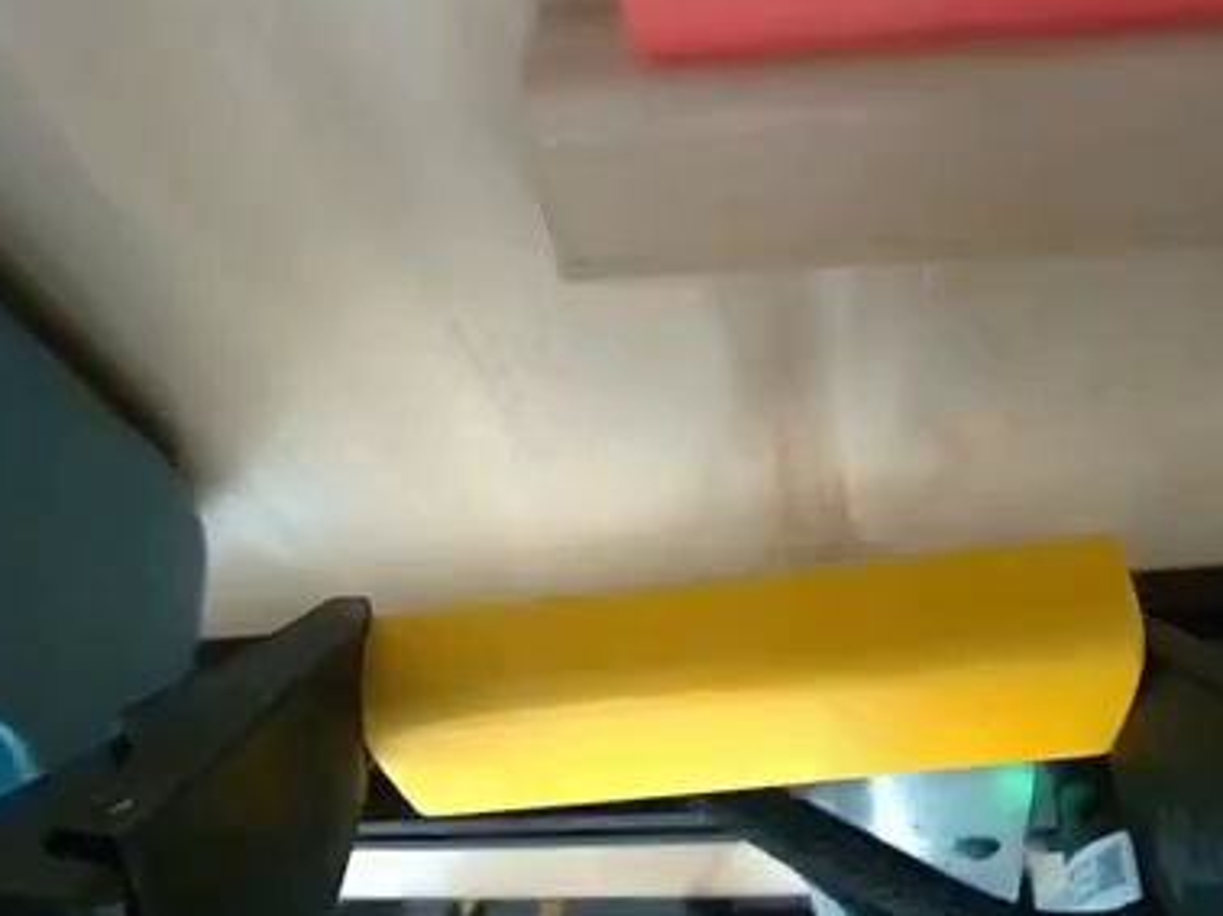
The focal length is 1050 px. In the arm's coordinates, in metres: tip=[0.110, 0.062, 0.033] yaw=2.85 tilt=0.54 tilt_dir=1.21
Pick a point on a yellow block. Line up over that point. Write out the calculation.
Yellow block: at (752, 674)
Where the gripper would land: (765, 669)
Offset right in the picture ≈ -0.002 m
Offset up in the picture ≈ 0.009 m
Picture right, in the arm's axes = (cos(yaw), sin(yaw)) = (cos(2.85), sin(2.85)) = (-0.958, 0.287)
Picture up, in the arm's axes = (-sin(yaw), cos(yaw)) = (-0.287, -0.958)
Move = offset right × picture right + offset up × picture up = -0.002 × (-0.958, 0.287) + 0.009 × (-0.287, -0.958) = (-0.001, -0.009) m
New position = tip + move = (0.110, 0.062) + (-0.001, -0.009) = (0.109, 0.053) m
Length of the move = √((-0.001)² + (-0.009)²) = 0.009 m
Lined up before the move (within 0.02 m)? 0.009 < 0.02, so yes
